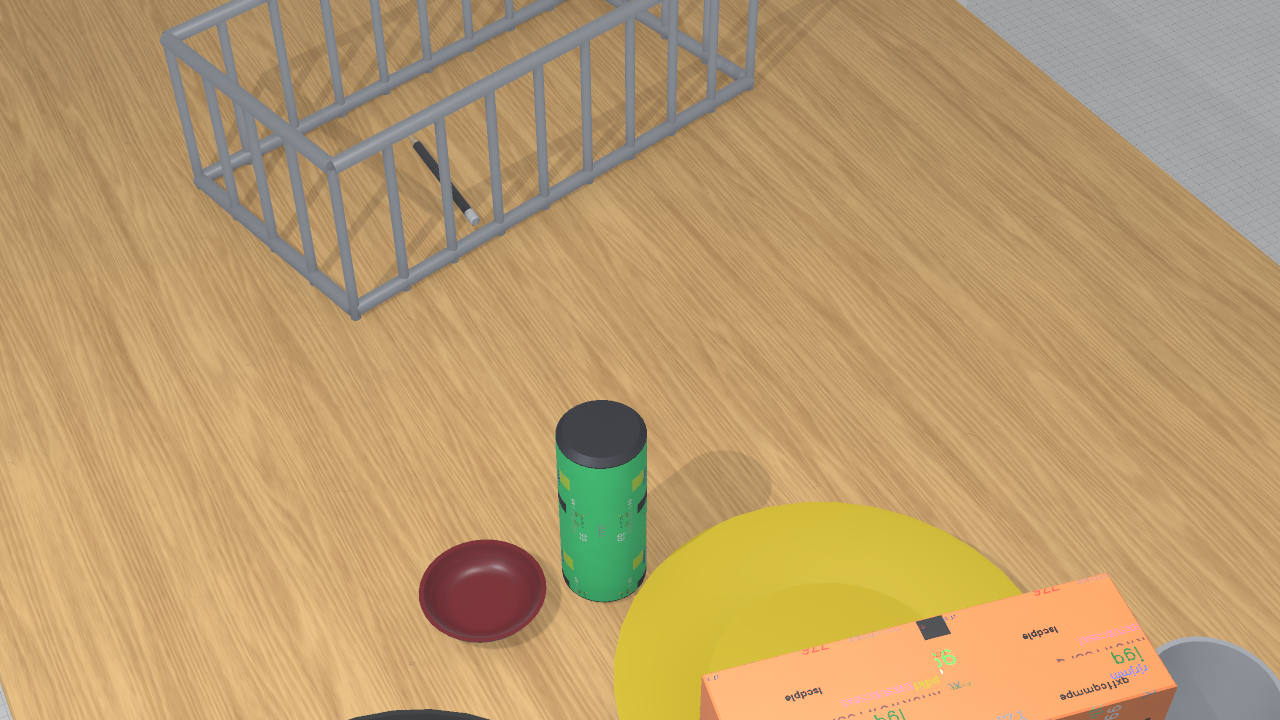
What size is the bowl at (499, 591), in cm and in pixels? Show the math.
Actual span ≈ 7.7 cm
Edges: (419, 591), (545, 591)
Apparent span = 545 − 419 = 126 px
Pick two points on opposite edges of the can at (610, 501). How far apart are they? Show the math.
Actual span ≈ 5.2 cm
Edges: (558, 501), (646, 501)
Apparent span = 646 − 558 = 88 px
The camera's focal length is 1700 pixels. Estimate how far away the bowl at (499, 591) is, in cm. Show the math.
Distance = focal length × actual span ÷ apparent span = 1700 × 7.7 ÷ 126 = 103.9 cm
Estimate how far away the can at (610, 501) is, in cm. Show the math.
Distance = focal length × actual span ÷ apparent span = 1700 × 5.2 ÷ 88 = 100.5 cm
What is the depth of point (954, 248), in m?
1.29
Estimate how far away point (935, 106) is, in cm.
141.4
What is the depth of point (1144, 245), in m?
1.29
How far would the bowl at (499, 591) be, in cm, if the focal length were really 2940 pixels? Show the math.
Distance = focal length × actual span ÷ apparent span = 2940 × 7.7 ÷ 126 = 179.7 cm
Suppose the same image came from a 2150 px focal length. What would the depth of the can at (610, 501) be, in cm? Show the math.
Distance = focal length × actual span ÷ apparent span = 2150 × 5.2 ÷ 88 = 127.0 cm
